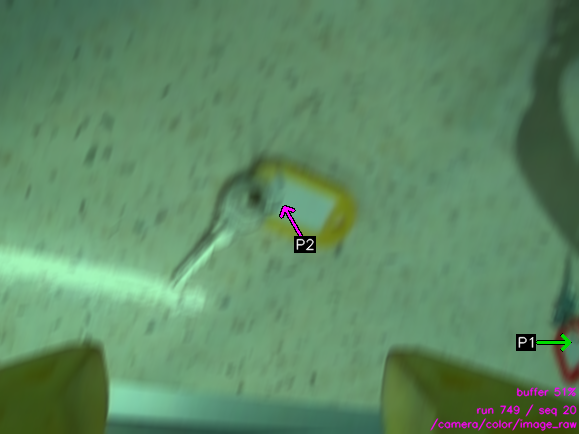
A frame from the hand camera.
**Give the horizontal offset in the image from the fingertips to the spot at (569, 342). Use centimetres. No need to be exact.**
Right: 17 cm

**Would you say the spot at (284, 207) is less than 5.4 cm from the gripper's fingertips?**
No

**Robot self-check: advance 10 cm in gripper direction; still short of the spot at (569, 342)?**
Yes

